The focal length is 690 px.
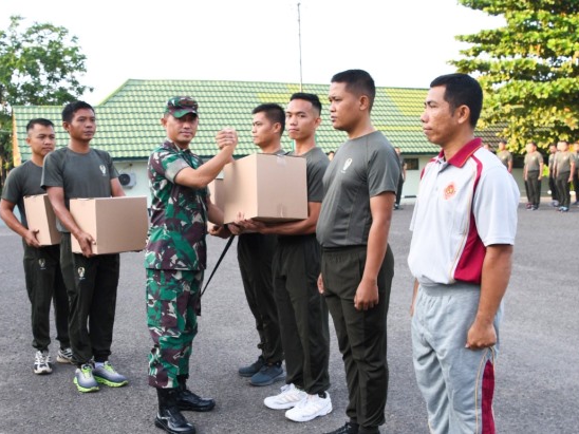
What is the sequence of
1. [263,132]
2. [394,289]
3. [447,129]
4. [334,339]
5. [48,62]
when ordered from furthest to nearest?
[48,62] → [394,289] → [334,339] → [263,132] → [447,129]

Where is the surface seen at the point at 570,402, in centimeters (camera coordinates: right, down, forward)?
(182, 121, 445)

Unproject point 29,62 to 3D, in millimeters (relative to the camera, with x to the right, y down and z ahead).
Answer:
(-15399, -9122, 40586)

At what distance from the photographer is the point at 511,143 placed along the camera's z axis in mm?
27814

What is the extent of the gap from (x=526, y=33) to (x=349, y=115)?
22895 millimetres

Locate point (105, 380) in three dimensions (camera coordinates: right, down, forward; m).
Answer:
(-1.40, 1.24, 5.20)

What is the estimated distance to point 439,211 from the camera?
2.87 meters

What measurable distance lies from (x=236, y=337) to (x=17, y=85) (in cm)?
3967

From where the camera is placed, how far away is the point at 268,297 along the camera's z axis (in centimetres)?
536

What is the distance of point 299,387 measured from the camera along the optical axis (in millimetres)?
4660

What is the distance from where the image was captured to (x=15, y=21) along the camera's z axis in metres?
41.8

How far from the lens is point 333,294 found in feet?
12.9

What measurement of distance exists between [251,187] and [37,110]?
26.6 meters

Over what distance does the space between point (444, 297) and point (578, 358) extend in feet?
10.2

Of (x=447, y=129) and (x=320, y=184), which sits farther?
(x=320, y=184)

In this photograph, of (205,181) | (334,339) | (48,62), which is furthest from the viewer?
(48,62)

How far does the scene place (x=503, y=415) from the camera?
14.0ft

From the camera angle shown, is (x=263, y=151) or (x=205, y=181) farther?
(x=263, y=151)

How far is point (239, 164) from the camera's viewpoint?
14.1 ft

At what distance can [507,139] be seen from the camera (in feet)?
99.5

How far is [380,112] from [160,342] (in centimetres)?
3059

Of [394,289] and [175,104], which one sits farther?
[394,289]

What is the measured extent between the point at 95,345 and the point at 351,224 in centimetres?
262
